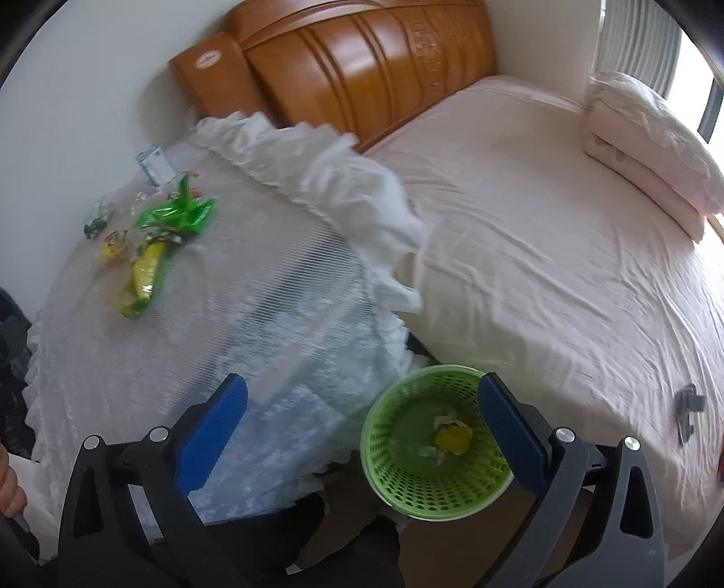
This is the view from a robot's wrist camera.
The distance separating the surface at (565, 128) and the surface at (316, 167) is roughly 1.13 meters.
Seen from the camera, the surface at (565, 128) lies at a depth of 0.73 meters.
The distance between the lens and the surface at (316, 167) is 0.25 meters.
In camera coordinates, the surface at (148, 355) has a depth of 0.21 meters.
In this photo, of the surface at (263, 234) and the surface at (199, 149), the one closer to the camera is the surface at (263, 234).
